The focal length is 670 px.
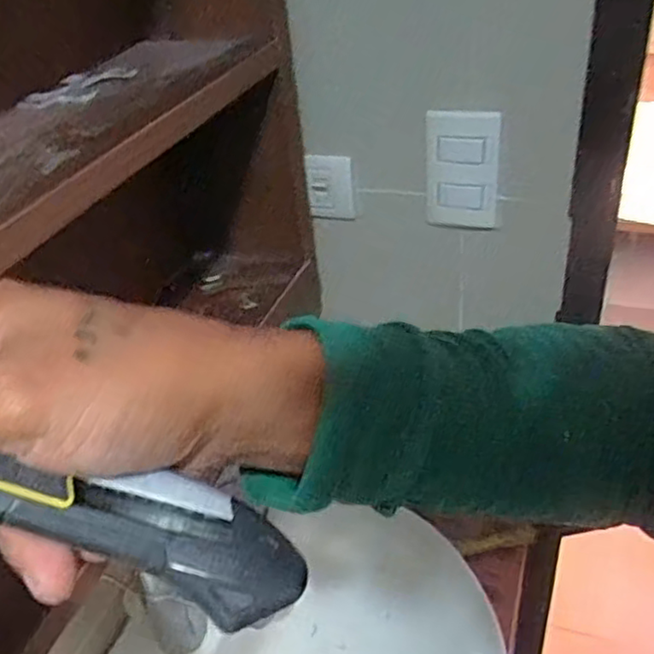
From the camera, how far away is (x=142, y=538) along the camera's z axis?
21.8cm

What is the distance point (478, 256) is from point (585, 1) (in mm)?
413

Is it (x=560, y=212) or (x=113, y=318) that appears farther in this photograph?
(x=560, y=212)

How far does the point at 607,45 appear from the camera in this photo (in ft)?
2.097

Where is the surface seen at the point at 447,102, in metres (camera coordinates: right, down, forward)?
(0.202, -0.375, 1.125)

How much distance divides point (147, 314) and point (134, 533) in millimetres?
72

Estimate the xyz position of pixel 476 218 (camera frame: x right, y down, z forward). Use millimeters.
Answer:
(142, -102, 637)

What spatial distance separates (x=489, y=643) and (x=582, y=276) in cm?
39.3

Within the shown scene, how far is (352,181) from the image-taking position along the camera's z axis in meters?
0.664

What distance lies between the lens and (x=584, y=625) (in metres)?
1.363

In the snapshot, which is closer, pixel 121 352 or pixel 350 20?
pixel 121 352

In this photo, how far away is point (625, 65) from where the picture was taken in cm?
65.7

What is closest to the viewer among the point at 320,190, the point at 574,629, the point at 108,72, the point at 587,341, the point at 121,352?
the point at 121,352

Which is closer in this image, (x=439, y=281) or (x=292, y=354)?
(x=292, y=354)

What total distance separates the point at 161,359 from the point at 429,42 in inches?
34.07

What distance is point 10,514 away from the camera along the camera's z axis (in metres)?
0.216

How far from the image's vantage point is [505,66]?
98.0cm

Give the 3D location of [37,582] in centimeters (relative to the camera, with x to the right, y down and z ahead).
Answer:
(-9.0, 7.9, 20.9)

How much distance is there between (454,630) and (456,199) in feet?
1.526

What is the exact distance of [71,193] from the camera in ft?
1.094

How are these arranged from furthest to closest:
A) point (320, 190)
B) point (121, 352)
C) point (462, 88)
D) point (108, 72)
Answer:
point (462, 88) → point (320, 190) → point (108, 72) → point (121, 352)

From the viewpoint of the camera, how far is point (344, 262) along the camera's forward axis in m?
0.725

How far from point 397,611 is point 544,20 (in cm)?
76.0
